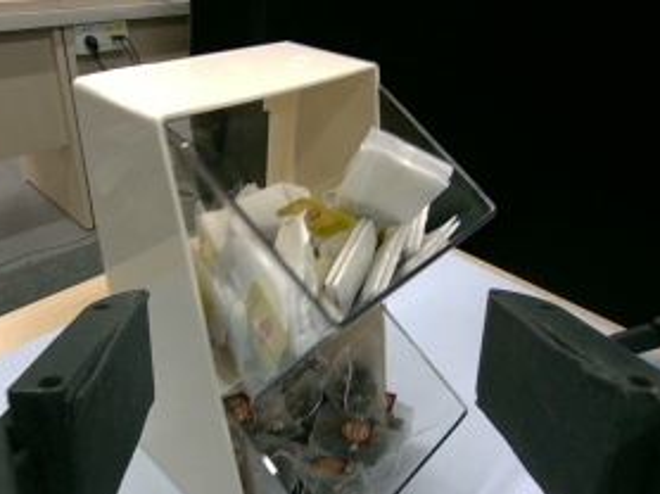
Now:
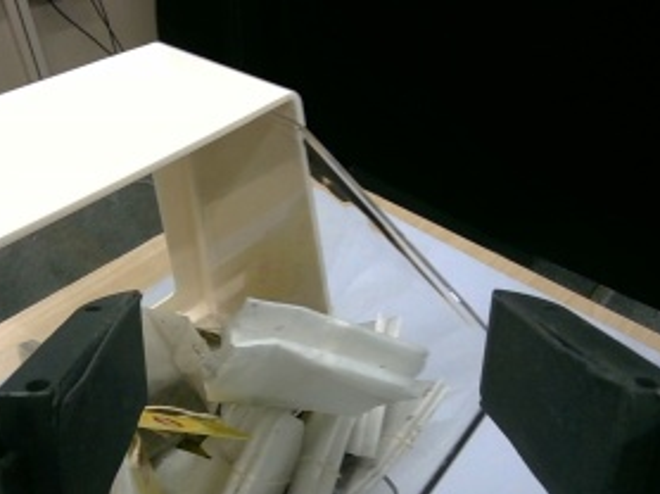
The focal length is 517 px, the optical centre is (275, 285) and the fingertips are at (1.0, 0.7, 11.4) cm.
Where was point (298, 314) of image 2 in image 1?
[392, 141]
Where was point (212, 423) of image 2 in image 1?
[333, 218]
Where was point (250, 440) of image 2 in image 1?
[353, 230]
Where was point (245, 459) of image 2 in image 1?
[350, 240]
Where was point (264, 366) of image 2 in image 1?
[373, 169]
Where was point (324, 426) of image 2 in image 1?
[389, 236]
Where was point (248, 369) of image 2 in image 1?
[365, 171]
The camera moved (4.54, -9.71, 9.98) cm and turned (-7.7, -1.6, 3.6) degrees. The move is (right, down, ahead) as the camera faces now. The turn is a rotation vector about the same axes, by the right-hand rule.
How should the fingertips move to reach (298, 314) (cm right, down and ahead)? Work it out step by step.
In image 1: (392, 141)
Lens distortion: small
With the camera's turn undone = (392, 141) rotated by (7.7, 1.6, -3.6) degrees = (401, 53)
Disparity in y = 53 − 314 = -261 px
Pixels from centre = 53 − 285 = -232 px
Depth = (focal length × move down − pixels from centre × move ahead) ÷ disparity = (517 × (-9.71) − (-232) × 9.98) ÷ (-261) = (-5020.07 − (-2315.36)) ÷ (-261) = -2704.71 ÷ (-261) = 10.4 cm
Right of the camera = (x − centre x) × depth ÷ focal length = (298 − 275) × 10.4 ÷ 517 = 0.5 cm
Down from the camera = (y − centre y) × depth ÷ focal length = (314 − 285) × 10.4 ÷ 517 = 0.6 cm
From the fingertips = (right, down, depth) − fingertips = (0.5, 0.6, 10.4) − (1.0, 0.7, 11.4) = (-0.5, -0.1, -1.0) cm
If I closed now, would that point be between the fingertips? yes
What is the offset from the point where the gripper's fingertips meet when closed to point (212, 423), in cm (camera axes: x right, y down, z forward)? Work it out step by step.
In image 1: (333, 218)
Lens distortion: small
With the camera's turn undone = (333, 218) rotated by (7.7, 1.6, -3.6) degrees = (343, 141)
Disparity in y = 141 − 423 = -282 px
Pixels from centre = 141 − 285 = -144 px
Depth = (focal length × move down − pixels from centre × move ahead) ÷ disparity = (517 × (-9.71) − (-144) × 9.98) ÷ (-282) = (-5020.07 − (-1437.12)) ÷ (-282) = -3582.95 ÷ (-282) = 12.7 cm
Right of the camera = (x − centre x) × depth ÷ focal length = (212 − 275) × 12.7 ÷ 517 = -1.5 cm
Down from the camera = (y − centre y) × depth ÷ focal length = (423 − 285) × 12.7 ÷ 517 = 3.4 cm
From the fingertips = (right, down, depth) − fingertips = (-1.5, 3.4, 12.7) − (1.0, 0.7, 11.4) = (-2.5, 2.7, 1.3) cm
If I closed now, would that point be between the fingertips? no
